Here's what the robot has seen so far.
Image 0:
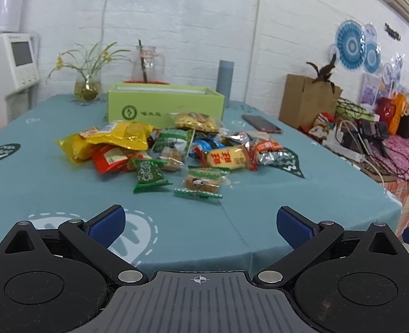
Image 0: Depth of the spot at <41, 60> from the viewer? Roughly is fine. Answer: 760mm or so.
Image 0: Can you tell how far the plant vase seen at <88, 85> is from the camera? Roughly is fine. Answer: It's 759mm away.
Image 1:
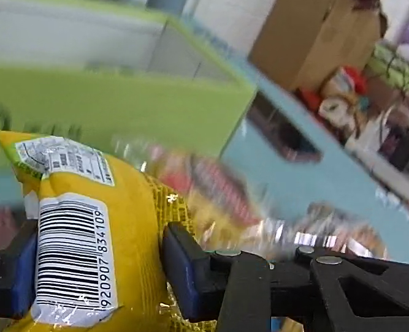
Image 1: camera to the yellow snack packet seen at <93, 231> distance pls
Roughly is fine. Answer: Roughly 128mm from the viewpoint.
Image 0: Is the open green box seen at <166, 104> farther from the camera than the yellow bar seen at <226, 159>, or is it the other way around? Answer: It would be the open green box.
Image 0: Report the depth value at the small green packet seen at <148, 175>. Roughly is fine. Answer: About 317mm.
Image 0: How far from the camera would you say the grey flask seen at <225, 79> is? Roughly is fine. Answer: I'd estimate 868mm.
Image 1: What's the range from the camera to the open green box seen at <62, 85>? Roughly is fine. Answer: Roughly 288mm.
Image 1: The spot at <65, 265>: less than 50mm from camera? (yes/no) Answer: no
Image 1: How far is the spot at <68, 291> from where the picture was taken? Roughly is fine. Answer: Approximately 110mm.
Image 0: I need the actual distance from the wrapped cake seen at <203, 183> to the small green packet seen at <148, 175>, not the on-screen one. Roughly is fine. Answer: About 74mm, straight-line.
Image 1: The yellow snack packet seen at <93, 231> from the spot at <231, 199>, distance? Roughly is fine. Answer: About 188mm, straight-line.
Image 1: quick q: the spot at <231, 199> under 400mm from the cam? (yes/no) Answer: yes
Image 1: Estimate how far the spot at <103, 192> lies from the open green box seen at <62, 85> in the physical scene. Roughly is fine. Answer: They're about 170mm apart.
